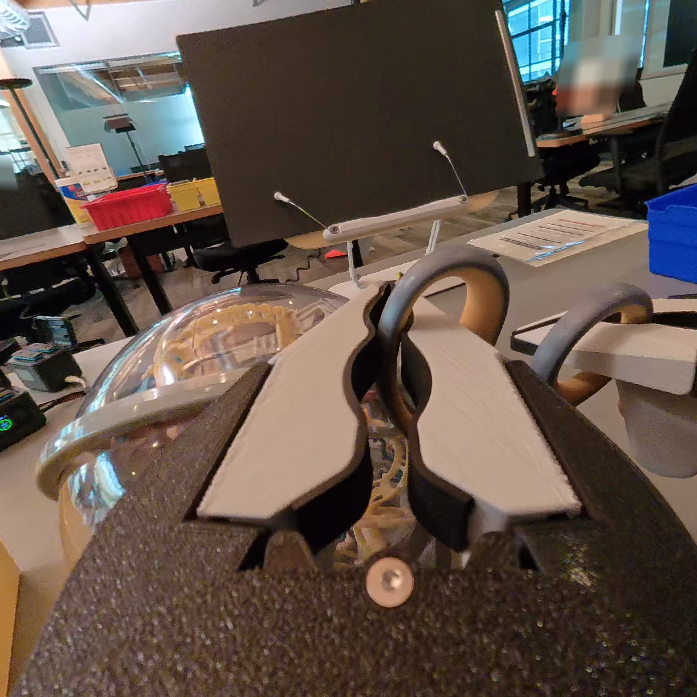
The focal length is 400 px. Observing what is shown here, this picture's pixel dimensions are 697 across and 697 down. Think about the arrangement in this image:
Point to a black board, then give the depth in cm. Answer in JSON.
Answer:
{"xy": [355, 105], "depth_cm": 54.2}

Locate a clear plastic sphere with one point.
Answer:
[204,343]

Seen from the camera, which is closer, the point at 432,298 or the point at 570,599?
the point at 570,599

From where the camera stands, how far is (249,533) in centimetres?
6.5

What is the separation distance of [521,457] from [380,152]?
563 mm

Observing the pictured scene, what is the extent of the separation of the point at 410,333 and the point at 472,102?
0.59m

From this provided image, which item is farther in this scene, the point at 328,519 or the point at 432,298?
the point at 432,298

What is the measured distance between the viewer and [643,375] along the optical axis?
12.7cm

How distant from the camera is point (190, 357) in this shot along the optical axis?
0.15 meters

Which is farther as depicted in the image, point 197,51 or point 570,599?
point 197,51

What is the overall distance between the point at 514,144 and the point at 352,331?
59.5 cm

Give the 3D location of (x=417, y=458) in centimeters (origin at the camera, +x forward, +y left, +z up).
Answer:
(7.3, -1.3, -2.0)

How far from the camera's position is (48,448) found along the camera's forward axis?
0.17 m

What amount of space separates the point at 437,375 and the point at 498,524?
3.6 cm

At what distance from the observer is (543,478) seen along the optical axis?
0.221ft

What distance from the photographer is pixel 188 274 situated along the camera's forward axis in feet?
12.64

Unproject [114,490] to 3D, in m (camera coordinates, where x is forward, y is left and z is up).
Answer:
(0.156, 0.081, -0.049)

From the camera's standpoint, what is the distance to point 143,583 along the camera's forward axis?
6.1cm

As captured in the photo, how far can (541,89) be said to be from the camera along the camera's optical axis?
2.27 m
